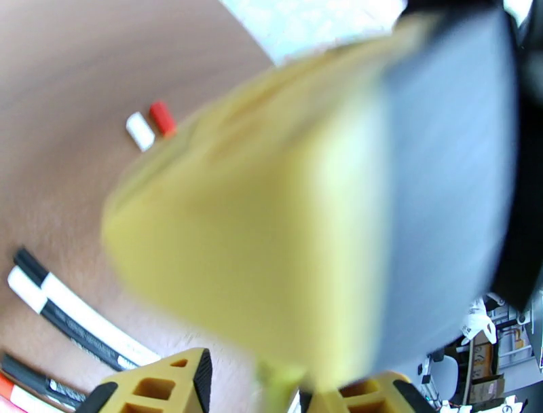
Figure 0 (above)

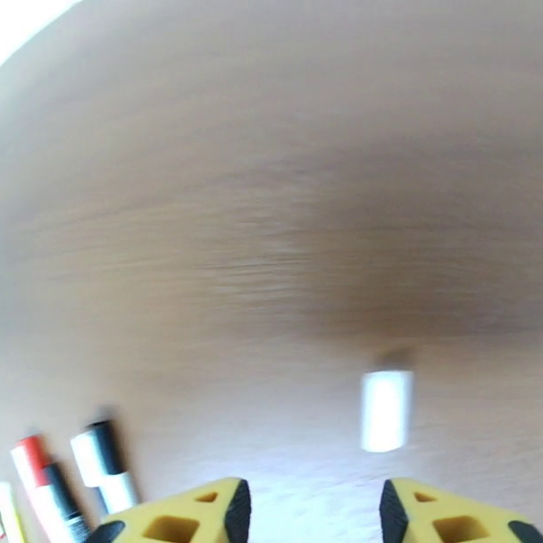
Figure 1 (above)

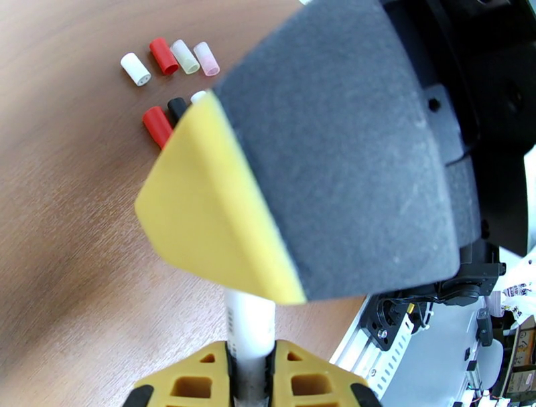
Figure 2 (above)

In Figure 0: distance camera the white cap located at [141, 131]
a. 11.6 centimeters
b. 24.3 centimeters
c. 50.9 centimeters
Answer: b
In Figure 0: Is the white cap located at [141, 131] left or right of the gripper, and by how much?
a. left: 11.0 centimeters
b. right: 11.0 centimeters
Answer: a
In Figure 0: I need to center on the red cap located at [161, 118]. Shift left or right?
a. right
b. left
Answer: b
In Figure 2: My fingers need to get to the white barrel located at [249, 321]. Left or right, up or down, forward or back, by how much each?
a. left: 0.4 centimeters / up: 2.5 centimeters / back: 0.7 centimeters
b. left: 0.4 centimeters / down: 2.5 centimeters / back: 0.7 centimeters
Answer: a
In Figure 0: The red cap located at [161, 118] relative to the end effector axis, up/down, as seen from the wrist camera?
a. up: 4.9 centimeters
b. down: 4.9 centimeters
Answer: a
